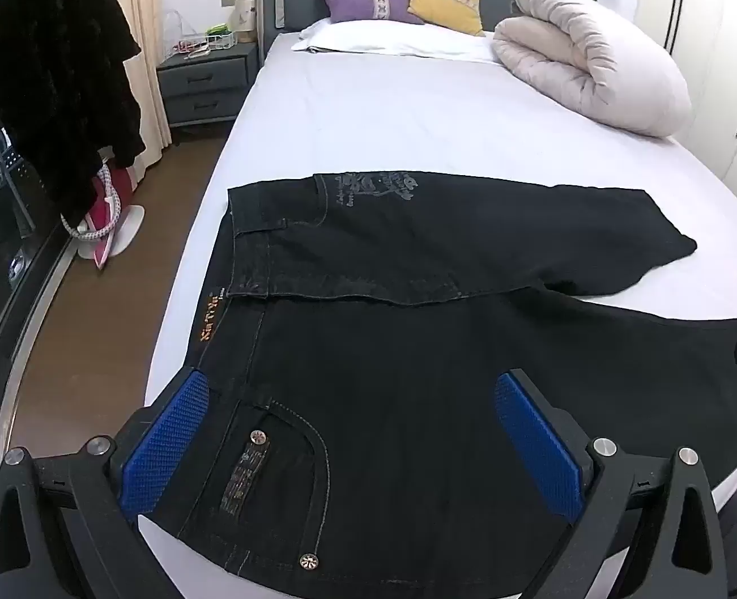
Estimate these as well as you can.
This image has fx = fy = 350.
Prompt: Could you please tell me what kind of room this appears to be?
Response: A bedroom

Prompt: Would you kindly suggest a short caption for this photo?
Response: Black jeans spread out on a bed

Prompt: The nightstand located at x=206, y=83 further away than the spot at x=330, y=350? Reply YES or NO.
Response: YES.

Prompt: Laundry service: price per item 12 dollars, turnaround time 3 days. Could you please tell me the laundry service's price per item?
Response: The price per item is 12 dollars.

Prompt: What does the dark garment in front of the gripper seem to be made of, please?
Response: It seems to be made of black denim.

